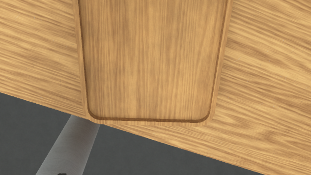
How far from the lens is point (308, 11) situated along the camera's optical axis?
1.138 ft

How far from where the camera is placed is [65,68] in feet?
1.24

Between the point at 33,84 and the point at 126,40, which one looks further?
the point at 33,84

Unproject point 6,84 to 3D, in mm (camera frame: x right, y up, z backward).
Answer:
(-244, 5, -389)

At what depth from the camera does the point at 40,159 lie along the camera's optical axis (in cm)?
143.1

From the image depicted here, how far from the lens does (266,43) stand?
36.6 cm

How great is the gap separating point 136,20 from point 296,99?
302 millimetres

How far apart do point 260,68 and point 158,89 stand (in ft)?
0.55

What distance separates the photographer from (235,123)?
0.42 metres

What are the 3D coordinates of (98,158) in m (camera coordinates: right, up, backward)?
(-0.341, -0.428, -1.431)

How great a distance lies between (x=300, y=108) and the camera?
0.41m

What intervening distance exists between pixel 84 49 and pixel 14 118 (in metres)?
1.18

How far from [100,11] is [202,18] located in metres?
0.15

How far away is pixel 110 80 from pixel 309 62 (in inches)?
12.58

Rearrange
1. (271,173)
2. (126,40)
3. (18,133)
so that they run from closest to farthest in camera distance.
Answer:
1. (126,40)
2. (271,173)
3. (18,133)

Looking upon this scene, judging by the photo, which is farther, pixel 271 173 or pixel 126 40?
pixel 271 173

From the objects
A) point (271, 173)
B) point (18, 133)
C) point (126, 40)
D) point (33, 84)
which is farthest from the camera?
point (18, 133)

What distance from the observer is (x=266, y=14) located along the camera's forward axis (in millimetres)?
348

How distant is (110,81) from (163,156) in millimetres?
1138

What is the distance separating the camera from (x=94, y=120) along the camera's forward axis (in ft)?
1.33

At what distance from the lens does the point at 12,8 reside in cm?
34.1

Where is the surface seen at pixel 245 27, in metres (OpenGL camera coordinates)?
(0.135, 0.091, -0.355)
